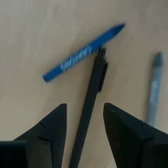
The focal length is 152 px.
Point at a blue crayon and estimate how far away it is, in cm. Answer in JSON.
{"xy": [83, 53], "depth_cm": 13.8}
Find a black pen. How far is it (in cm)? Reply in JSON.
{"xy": [92, 93], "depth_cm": 14.7}
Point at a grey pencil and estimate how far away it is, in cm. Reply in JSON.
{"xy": [155, 88], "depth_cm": 15.0}
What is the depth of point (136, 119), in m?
0.079
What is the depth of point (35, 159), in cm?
4.7
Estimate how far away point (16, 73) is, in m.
0.139
